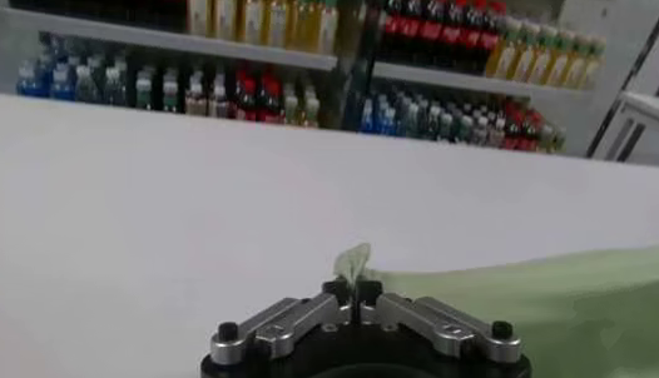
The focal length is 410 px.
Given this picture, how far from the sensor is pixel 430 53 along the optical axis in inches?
53.03

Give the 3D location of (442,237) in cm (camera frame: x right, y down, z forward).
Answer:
(11.8, 5.0, 43.1)

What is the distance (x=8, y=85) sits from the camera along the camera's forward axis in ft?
3.688

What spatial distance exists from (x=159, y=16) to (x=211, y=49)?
0.159 metres

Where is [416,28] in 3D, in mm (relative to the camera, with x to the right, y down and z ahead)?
(272, -502, 1286)

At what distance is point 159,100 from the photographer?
1.242 m

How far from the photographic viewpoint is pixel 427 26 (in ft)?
4.233

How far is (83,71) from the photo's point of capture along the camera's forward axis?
3.692 feet

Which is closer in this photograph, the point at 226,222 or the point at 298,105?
the point at 226,222

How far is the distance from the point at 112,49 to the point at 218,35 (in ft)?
1.309

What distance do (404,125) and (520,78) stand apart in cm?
44.5

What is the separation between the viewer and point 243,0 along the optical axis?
45.17 inches

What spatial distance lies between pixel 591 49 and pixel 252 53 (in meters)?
1.182

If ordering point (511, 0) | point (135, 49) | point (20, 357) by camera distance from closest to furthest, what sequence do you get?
1. point (20, 357)
2. point (135, 49)
3. point (511, 0)

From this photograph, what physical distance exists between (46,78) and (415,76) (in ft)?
3.577

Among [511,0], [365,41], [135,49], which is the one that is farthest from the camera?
[511,0]

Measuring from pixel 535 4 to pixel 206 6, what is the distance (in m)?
1.318

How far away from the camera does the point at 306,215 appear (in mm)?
411

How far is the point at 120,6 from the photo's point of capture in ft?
3.563

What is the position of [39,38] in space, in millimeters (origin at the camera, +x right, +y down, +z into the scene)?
(-881, -458, 1234)

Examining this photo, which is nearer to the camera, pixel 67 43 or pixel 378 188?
pixel 378 188

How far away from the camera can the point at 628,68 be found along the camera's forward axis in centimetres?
141.5

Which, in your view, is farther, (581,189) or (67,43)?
(67,43)
